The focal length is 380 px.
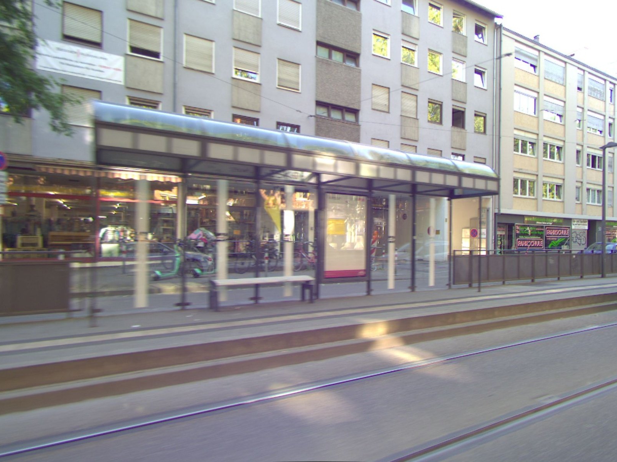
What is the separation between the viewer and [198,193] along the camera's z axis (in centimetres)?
1872

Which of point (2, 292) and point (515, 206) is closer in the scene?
point (2, 292)

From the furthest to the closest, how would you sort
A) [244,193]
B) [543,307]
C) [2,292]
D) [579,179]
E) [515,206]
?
[579,179] > [515,206] > [244,193] > [543,307] > [2,292]

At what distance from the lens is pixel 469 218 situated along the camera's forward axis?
25335 mm

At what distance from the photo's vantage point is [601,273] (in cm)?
1271

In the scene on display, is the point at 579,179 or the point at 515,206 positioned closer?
the point at 515,206

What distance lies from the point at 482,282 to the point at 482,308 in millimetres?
4090

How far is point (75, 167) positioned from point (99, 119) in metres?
8.97

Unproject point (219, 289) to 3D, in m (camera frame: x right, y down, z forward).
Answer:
(-1.56, 1.00, 6.75)

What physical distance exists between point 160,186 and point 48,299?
13.4 m

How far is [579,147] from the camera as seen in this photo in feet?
96.6

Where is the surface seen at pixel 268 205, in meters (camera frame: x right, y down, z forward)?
(-1.73, -1.05, 16.45)

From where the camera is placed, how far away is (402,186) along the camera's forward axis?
29.1 ft

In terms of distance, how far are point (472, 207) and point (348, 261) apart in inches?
790

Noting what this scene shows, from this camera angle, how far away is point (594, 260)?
12844 millimetres

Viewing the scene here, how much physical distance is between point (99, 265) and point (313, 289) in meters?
9.05

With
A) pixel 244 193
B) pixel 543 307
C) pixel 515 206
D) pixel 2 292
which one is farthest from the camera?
pixel 515 206

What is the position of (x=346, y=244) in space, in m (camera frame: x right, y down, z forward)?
(0.81, 0.27, 8.03)

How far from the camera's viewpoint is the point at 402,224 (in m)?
25.3

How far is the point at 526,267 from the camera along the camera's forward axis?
11.3 m

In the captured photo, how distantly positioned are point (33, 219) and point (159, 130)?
13001mm

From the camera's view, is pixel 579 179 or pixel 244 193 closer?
pixel 244 193

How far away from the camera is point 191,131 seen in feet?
17.3
